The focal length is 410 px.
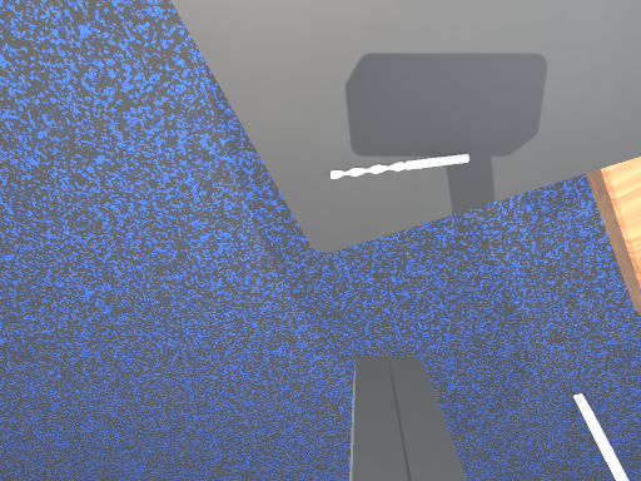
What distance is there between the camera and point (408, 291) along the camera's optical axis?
1.319 m

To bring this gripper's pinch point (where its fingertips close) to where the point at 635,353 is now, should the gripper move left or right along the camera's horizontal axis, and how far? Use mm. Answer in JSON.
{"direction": "right", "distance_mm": 1160}

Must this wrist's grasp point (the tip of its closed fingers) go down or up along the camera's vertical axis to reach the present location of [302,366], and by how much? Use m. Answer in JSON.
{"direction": "down", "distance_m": 0.456}

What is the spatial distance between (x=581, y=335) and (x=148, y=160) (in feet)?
5.005

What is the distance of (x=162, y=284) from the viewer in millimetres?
1303

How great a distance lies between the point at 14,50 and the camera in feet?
2.807

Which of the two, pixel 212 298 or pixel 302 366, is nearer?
pixel 212 298

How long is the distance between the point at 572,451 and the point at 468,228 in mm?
1664

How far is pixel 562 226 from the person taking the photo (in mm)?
1148

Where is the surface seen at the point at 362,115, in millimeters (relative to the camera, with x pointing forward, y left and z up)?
(170, -17, 52)

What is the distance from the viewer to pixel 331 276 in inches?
50.25

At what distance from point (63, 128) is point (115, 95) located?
6.59 inches

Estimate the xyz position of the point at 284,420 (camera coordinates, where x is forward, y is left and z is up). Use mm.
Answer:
(1868, 162, -818)

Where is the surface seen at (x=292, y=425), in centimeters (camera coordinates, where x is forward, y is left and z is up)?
(189.8, 13.0, -85.4)

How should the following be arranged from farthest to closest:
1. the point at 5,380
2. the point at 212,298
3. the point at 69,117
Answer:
the point at 5,380 > the point at 212,298 > the point at 69,117

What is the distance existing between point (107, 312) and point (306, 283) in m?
0.692

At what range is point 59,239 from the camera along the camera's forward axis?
118.5 cm

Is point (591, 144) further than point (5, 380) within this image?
No

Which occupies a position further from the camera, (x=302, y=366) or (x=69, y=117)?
(x=302, y=366)

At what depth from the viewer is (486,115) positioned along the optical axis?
0.169 meters

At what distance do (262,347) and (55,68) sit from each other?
1.055 m

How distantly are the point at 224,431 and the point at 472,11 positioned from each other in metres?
2.108

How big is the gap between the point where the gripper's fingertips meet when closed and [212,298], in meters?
1.303

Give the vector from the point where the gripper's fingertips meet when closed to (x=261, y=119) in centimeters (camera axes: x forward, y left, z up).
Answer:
(6.5, 4.2, 8.3)

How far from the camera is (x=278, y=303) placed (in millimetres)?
1359

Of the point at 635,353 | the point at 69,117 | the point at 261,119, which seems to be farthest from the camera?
the point at 635,353

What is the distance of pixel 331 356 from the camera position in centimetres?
154.9
